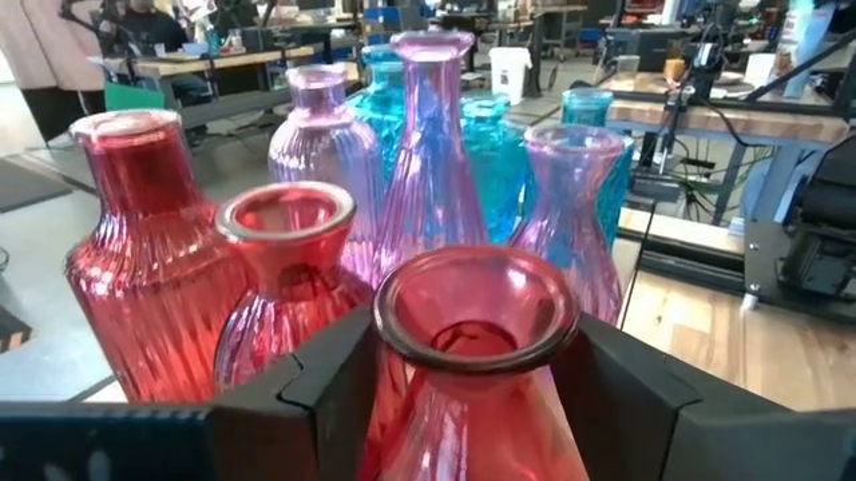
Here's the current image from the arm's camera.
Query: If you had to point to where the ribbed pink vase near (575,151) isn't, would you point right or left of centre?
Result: left
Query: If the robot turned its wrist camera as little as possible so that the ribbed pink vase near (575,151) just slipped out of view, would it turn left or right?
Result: left
